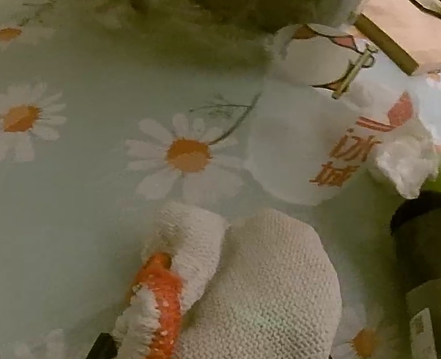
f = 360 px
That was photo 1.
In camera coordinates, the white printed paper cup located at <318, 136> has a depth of twenty-one centimetres.
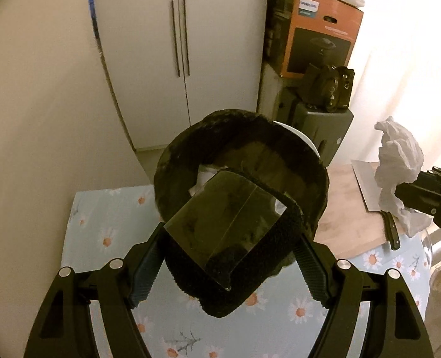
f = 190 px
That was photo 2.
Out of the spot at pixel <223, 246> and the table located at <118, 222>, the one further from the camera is the table located at <118, 222>.
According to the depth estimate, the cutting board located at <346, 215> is thirty-eight centimetres from the camera.
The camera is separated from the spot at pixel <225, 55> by one hundred two centimetres.
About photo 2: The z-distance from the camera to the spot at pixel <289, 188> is thirty-four centimetres.
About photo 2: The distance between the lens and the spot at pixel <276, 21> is seventy-seven centimetres.
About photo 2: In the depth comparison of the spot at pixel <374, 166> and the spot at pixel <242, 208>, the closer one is the spot at pixel <242, 208>.
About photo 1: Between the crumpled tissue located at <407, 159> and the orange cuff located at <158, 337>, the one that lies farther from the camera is the crumpled tissue.
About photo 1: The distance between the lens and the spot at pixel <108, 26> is twenty-four centimetres.
